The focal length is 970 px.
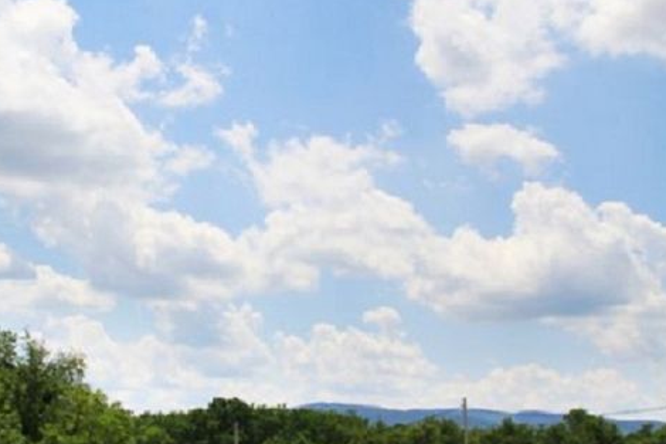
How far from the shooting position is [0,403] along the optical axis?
55.4 metres

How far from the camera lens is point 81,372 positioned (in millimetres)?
62733

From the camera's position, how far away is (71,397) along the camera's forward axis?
56.6m

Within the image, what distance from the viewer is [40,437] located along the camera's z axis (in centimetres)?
5468

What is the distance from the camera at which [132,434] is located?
170ft

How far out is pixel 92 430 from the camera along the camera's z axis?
1997 inches

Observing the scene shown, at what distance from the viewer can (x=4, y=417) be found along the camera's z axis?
51428mm
